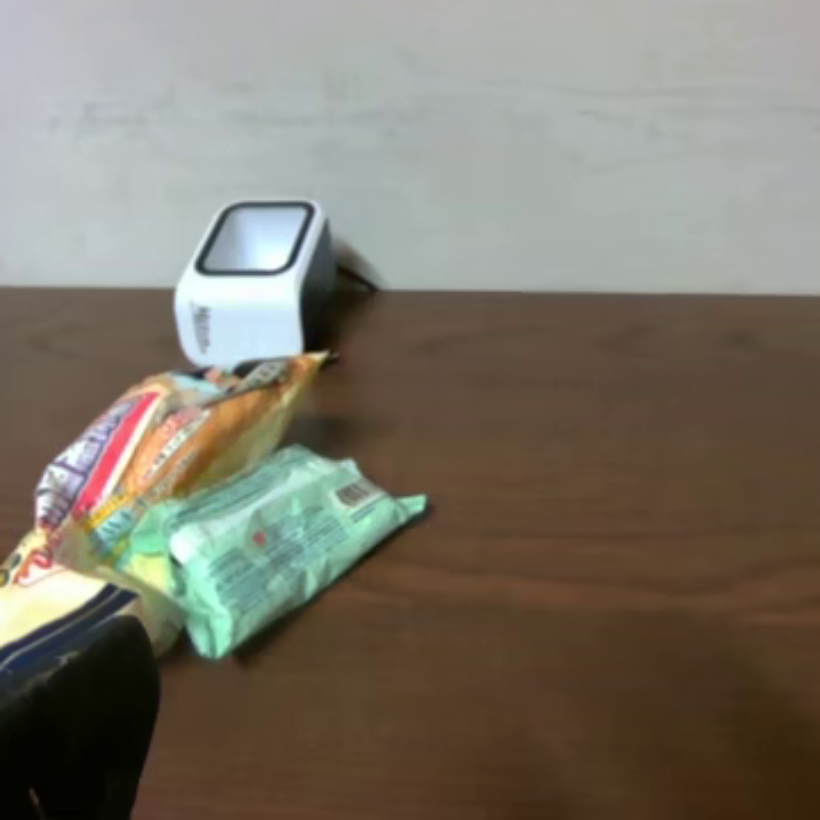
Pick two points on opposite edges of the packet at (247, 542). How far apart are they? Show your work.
Physical size ≈ 9.8 cm
Edge pixels: (176, 590), (356, 470)
Size in pixels = √((356 − 176)² + (590 − 470)²) = 216 px
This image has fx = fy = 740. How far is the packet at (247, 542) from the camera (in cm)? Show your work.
Depth = focal length × physical size ÷ size in pixels = 740 × 9.8 ÷ 216 = 33.6 cm
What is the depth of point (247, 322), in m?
0.486
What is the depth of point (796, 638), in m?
0.298
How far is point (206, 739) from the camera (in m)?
0.269
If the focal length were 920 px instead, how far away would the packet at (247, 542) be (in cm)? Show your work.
Depth = focal length × physical size ÷ size in pixels = 920 × 9.8 ÷ 216 = 41.7 cm
